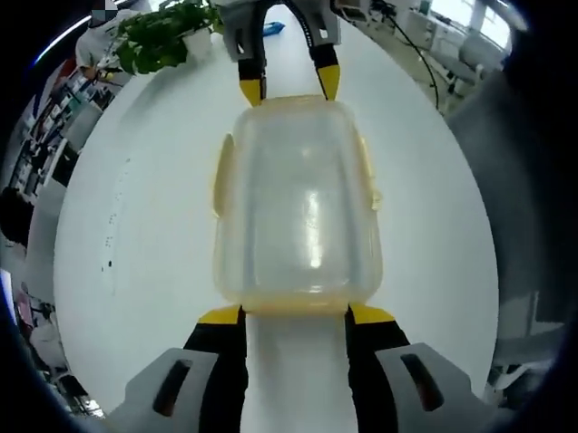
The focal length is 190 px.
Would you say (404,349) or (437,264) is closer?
(404,349)

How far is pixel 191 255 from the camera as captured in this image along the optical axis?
195 millimetres

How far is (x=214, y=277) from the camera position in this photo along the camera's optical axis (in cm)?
18.3

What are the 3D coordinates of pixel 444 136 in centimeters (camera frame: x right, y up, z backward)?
(24.4, 12.7, -21.0)

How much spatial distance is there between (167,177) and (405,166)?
1.064ft

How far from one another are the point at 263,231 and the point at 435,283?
190 millimetres

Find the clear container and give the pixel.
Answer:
(294, 203)

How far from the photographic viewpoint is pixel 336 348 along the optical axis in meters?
0.147

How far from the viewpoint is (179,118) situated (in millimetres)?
288

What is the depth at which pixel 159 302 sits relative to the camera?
181mm

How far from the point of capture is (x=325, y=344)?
15.0cm

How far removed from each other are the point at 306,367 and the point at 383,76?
471mm

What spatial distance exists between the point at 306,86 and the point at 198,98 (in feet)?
0.705

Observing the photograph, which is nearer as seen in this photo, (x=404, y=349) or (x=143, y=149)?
(x=404, y=349)

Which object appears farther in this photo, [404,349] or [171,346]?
[171,346]

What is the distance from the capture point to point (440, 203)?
0.179 m

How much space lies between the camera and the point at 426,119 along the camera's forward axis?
0.223 metres

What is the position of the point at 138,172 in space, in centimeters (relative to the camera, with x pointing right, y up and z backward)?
(-26.8, 7.7, -25.7)
